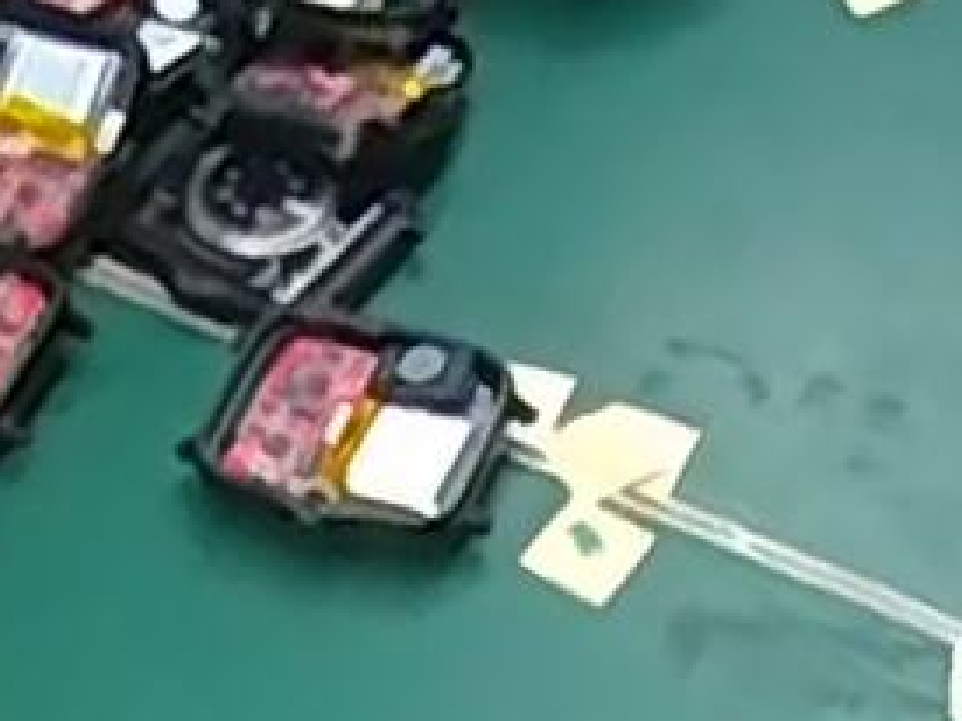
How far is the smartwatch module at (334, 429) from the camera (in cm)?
38.1
